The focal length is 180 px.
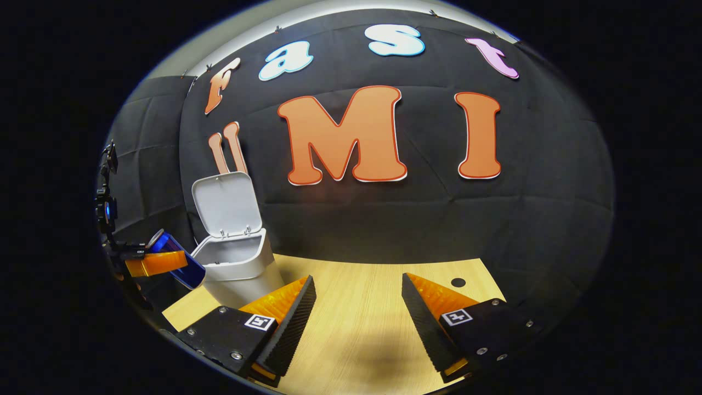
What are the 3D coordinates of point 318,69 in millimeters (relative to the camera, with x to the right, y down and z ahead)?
(-111, -502, 427)

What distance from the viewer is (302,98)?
1.529 ft

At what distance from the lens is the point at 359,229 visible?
2.049 ft

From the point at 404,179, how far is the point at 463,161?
0.675ft

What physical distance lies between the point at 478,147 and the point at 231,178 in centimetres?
75.8

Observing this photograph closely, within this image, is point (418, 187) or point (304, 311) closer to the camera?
point (304, 311)

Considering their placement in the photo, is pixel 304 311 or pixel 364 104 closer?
pixel 304 311

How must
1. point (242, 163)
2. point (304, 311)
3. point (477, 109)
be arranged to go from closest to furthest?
point (304, 311) < point (477, 109) < point (242, 163)

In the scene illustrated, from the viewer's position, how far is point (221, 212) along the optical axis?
1.475 feet

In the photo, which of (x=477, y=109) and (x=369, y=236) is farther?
(x=369, y=236)

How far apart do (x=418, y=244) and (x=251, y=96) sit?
92.1 centimetres

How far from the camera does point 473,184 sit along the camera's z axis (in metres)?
0.486

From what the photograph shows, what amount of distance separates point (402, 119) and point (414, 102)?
0.075 meters

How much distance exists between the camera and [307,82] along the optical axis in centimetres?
44.8

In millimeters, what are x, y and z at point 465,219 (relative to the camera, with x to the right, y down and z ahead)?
(406, 71, 543)

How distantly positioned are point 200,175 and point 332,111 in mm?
793

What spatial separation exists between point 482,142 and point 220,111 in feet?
3.481

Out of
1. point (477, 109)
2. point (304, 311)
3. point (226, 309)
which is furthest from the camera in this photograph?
point (477, 109)

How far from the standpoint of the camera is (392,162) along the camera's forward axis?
506 millimetres

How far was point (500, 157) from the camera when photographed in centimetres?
41.6

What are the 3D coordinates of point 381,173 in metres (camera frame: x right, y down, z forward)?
(0.091, -0.097, 0.525)

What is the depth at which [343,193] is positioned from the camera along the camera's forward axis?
0.580 metres

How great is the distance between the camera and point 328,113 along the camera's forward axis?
477mm
